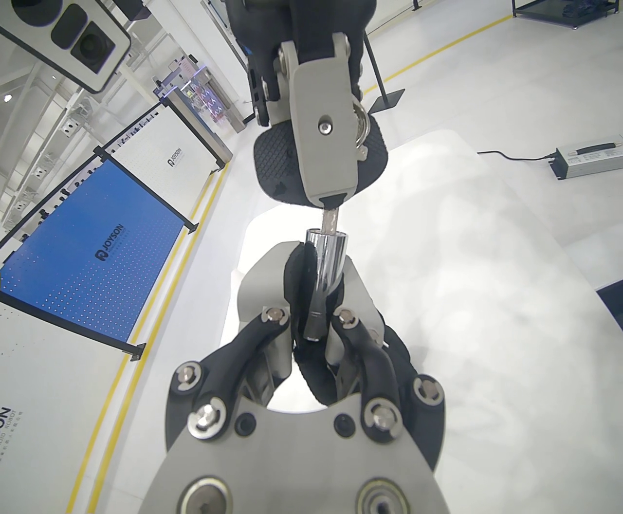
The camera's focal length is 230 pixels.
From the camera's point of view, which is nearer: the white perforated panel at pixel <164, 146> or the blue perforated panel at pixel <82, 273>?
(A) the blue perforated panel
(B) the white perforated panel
A
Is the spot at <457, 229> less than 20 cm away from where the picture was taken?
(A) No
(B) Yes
A
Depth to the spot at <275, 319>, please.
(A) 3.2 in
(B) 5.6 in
A
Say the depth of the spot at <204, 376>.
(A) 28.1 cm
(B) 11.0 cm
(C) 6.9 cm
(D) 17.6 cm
C
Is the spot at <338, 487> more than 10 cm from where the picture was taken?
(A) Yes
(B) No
B
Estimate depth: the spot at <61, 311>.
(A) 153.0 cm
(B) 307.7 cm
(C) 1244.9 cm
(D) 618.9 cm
A
